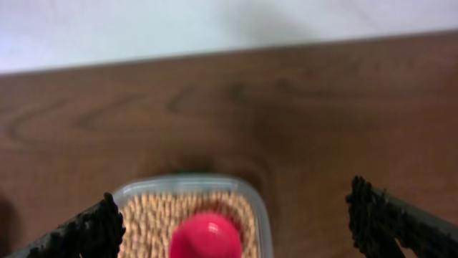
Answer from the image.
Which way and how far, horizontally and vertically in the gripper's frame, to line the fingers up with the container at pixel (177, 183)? Left by 5.0 cm / down by 7.6 cm.
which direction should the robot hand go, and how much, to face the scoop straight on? Left by 2.0 cm / down by 11.5 cm.
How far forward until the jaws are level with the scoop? 8.3 cm.
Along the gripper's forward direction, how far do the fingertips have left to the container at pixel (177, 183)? 11.5 cm.
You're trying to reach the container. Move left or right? Left.
